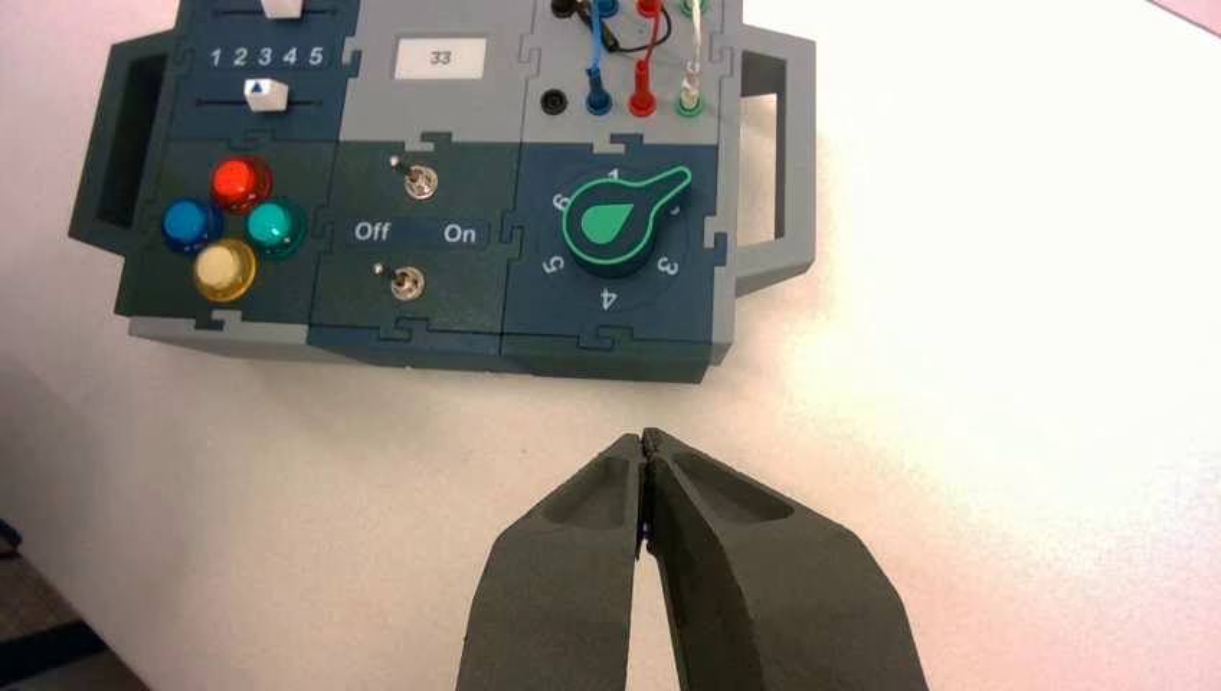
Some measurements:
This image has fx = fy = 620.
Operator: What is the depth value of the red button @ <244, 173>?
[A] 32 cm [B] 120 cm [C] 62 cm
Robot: [A] 32 cm
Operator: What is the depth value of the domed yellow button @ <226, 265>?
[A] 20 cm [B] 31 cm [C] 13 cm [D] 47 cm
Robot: [B] 31 cm
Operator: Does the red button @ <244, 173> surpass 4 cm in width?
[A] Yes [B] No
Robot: [B] No
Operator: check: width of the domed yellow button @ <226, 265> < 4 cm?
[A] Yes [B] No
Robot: [A] Yes
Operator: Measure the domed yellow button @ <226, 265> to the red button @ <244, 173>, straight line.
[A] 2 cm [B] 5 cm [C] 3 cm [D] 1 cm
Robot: [B] 5 cm
